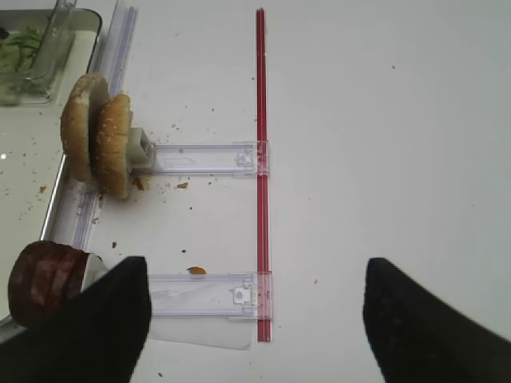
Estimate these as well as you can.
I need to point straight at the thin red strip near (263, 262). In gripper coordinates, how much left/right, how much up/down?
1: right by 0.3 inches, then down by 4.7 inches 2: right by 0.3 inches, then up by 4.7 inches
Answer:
1: right by 0.3 inches, then down by 4.7 inches
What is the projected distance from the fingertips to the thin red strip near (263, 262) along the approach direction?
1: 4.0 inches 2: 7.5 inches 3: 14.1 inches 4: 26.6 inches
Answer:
2: 7.5 inches
